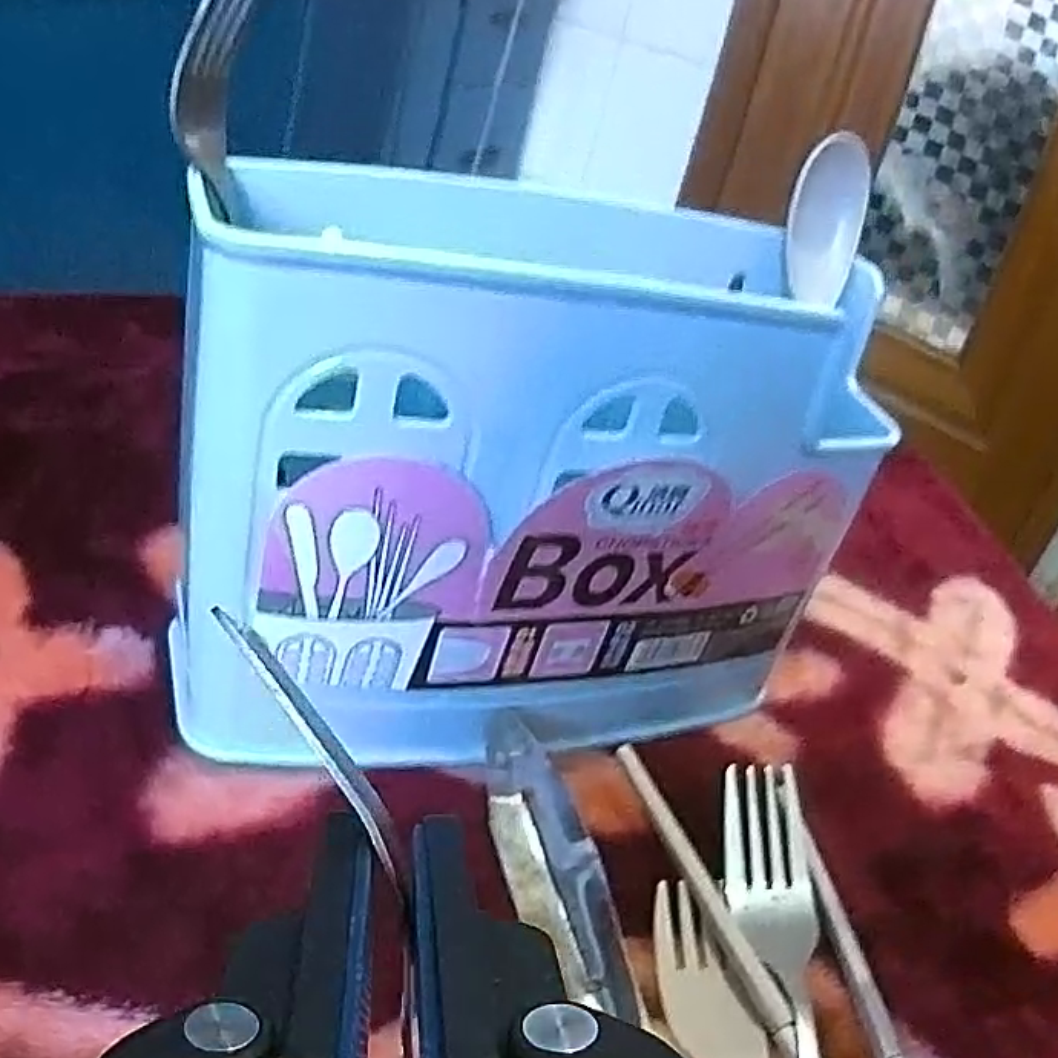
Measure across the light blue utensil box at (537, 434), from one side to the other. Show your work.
Real size ≈ 14.1 cm
Opposite edges: (526, 718), (547, 188)
Size in the image = √((547 - 526)² + (718 - 188)²) = 530 px
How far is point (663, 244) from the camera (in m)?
0.242
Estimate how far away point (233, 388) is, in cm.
18.1
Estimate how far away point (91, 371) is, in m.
0.388
